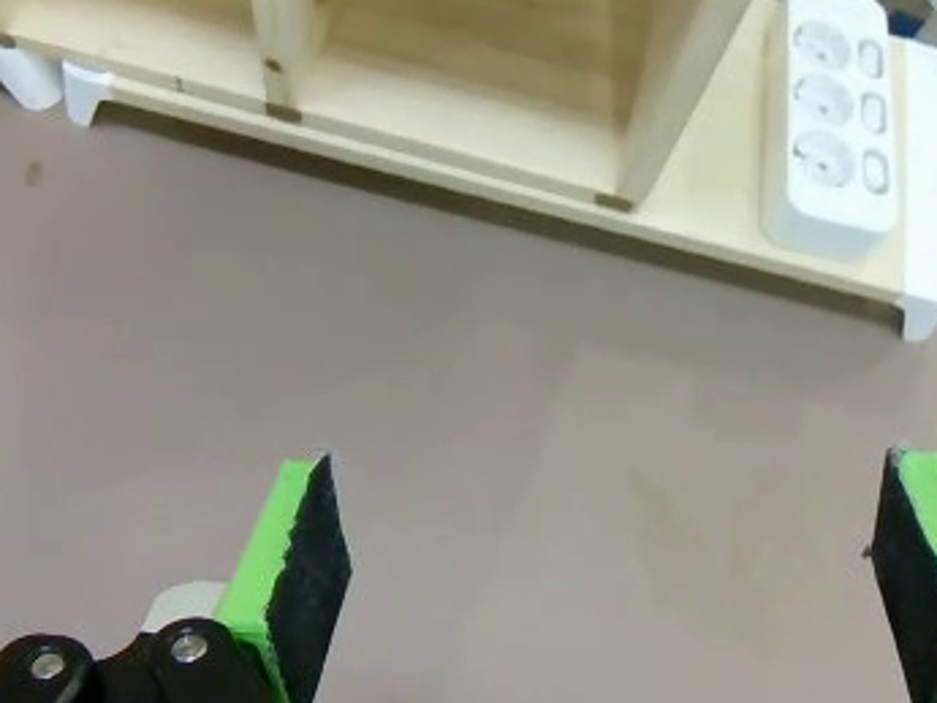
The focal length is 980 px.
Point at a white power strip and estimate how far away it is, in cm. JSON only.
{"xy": [829, 66], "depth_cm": 57.9}
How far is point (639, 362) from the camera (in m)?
0.564
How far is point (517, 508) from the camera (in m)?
0.512
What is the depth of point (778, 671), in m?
0.495
